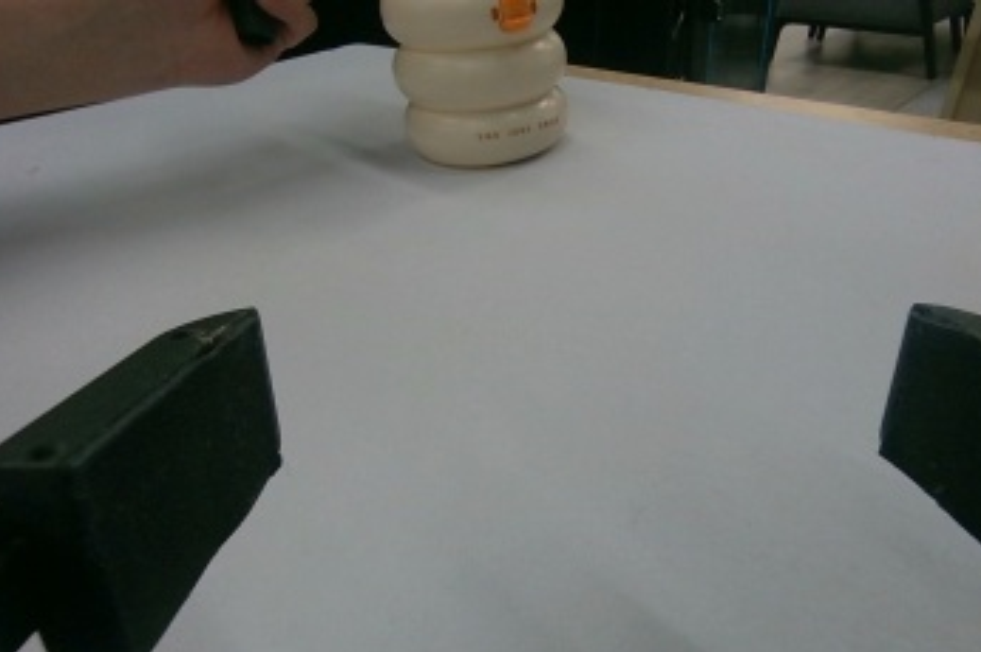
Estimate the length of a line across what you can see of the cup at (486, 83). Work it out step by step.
Real size ≈ 9.2 cm
Edge pixels: (398, 83), (559, 83)
Apparent size = 559 - 398 = 161 px
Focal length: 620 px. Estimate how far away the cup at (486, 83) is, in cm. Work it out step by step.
Depth = focal length * real size / apparent size = 620 * 9.2 / 161 = 35.4 cm
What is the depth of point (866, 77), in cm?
283.9
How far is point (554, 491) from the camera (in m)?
0.169
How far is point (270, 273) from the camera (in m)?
0.280
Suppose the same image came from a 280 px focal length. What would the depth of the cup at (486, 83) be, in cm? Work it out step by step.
Depth = focal length * real size / apparent size = 280 * 9.2 / 161 = 16.0 cm
